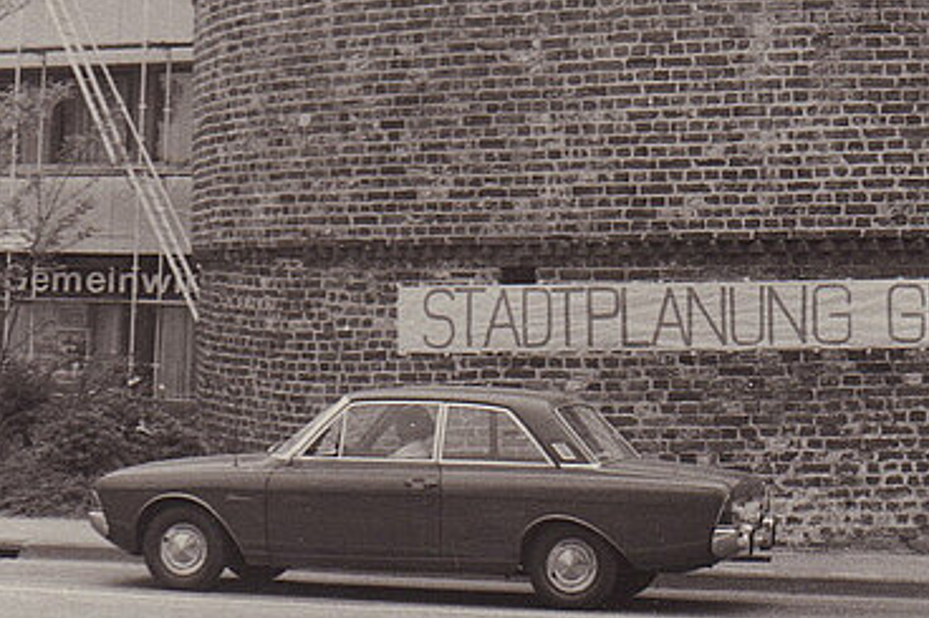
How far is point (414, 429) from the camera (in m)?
11.047
